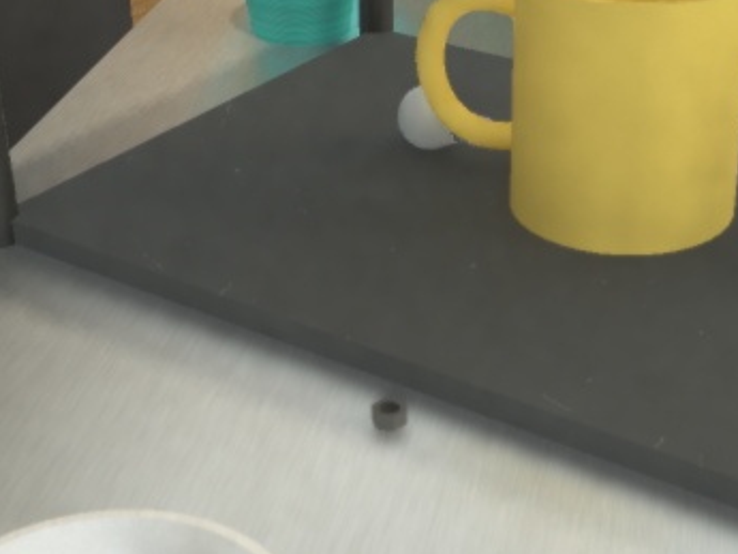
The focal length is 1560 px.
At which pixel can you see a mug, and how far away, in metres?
(615, 86), 0.500 metres

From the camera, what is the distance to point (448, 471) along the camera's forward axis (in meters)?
0.44

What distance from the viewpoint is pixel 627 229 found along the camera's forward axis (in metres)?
0.52

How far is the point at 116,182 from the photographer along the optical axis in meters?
0.59

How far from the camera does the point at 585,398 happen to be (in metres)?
0.45

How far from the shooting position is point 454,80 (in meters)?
0.67

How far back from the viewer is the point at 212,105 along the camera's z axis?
0.68 metres

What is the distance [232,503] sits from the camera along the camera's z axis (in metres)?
0.43
